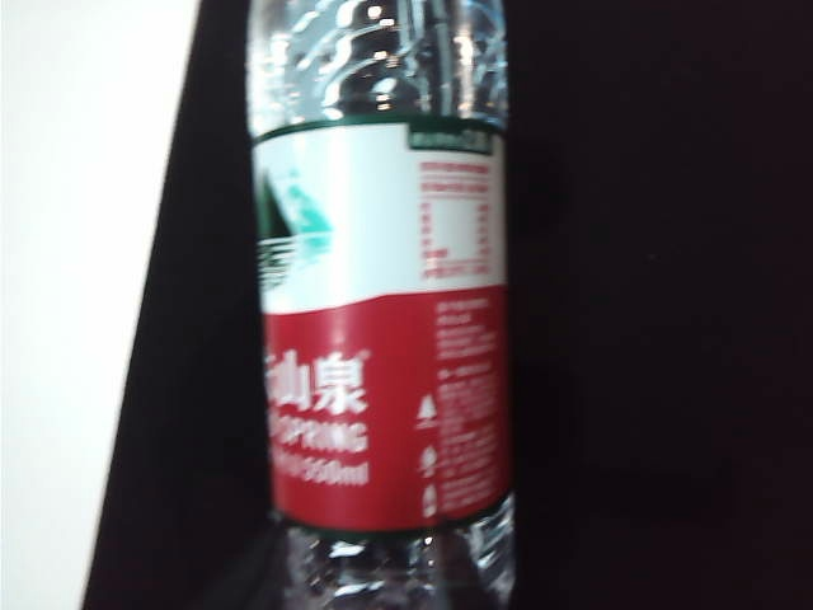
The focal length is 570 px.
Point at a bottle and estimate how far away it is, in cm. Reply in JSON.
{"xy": [379, 95], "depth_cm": 11.8}
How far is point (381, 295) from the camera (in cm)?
12.0
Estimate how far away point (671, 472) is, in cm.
16.8
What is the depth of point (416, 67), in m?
0.119
